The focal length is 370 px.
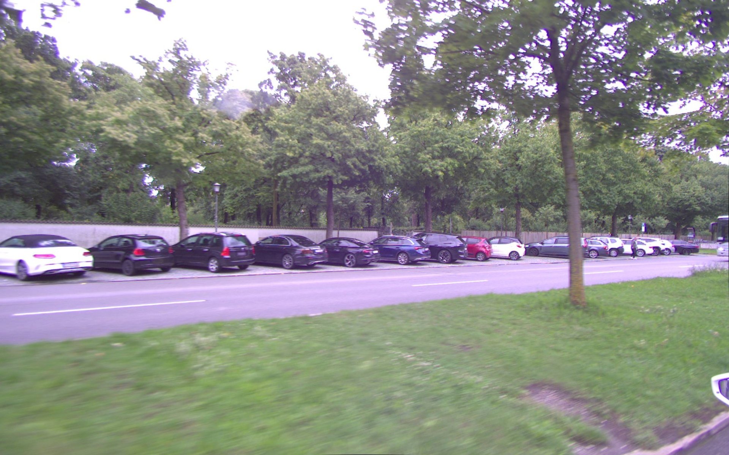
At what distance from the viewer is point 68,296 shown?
8.82 meters

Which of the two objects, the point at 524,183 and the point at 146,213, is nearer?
the point at 146,213

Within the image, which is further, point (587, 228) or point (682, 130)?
point (587, 228)

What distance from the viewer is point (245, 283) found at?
443 inches

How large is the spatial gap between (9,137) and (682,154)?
24.3 m

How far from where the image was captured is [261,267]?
53.5 ft

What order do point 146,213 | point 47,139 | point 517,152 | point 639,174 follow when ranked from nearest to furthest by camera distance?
point 47,139 < point 146,213 < point 517,152 < point 639,174

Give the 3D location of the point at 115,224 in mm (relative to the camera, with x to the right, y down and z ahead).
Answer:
(-17393, -373, 25880)

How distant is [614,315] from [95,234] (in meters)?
29.5

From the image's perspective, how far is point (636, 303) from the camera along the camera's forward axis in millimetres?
6874

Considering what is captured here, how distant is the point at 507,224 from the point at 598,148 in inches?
1716

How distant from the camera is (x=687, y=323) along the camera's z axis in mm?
5282

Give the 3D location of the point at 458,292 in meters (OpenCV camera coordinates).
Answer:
(2.32, 1.51, 9.48)

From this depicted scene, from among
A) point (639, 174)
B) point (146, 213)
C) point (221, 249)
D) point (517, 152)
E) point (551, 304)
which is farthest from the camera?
point (639, 174)

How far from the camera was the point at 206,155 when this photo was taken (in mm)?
20372

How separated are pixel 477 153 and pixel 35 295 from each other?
22.3 meters

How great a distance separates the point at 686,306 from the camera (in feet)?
21.8

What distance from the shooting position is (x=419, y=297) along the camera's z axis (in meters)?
8.59

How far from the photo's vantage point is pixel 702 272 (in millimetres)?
13128

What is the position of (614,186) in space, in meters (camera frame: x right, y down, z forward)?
(21.05, -3.58, 31.81)

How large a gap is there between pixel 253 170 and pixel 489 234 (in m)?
34.0

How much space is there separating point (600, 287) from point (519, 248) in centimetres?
1592
